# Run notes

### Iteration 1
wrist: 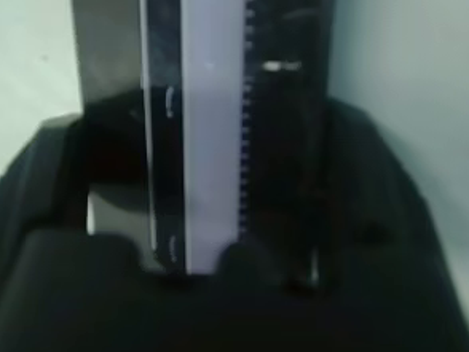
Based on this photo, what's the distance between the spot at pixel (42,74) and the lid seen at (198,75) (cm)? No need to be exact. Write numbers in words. Five centimetres.
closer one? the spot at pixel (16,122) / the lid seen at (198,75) The lid seen at (198,75).
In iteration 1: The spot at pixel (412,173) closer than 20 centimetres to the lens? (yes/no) Yes.
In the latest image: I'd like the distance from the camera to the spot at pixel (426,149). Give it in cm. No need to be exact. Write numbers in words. Ten centimetres.

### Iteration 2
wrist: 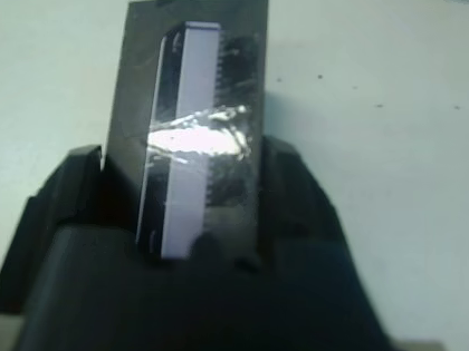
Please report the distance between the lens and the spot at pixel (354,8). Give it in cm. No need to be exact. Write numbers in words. Nineteen centimetres.
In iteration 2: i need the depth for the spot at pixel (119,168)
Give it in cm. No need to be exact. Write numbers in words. Ten centimetres.
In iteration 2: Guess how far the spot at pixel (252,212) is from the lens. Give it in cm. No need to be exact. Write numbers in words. Nine centimetres.
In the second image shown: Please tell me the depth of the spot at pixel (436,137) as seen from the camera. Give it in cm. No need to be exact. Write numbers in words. Seventeen centimetres.
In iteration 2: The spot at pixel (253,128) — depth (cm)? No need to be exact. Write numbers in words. Ten centimetres.
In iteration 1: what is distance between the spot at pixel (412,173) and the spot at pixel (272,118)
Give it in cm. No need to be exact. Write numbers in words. Four centimetres.
